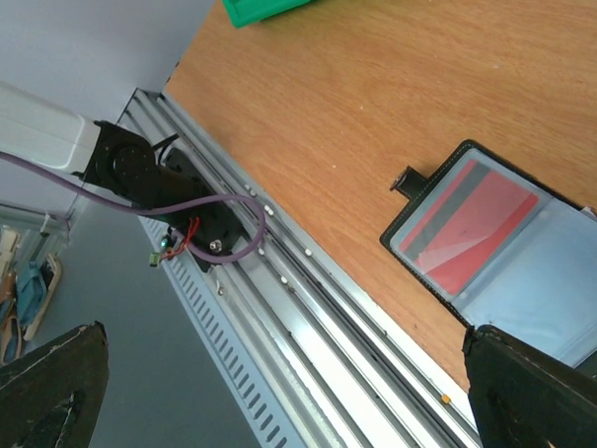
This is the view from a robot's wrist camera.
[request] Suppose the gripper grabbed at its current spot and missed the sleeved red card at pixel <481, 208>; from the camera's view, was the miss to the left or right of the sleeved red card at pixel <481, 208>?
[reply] left
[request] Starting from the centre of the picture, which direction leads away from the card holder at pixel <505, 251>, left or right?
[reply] left
